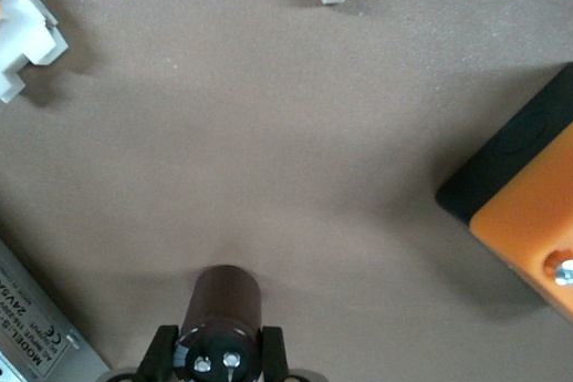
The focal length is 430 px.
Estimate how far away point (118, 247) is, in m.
0.177
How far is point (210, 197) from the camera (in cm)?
17.0
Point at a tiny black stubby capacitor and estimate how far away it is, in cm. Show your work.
Position in the image: (216, 355)
Edges: (181, 332), (259, 332)
Apparent size = 259 − 181 = 78 px
Real size ≈ 2.5 cm
Depth = focal length × real size / apparent size = 430 × 2.5 / 78 = 13.8 cm
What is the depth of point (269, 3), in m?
0.149
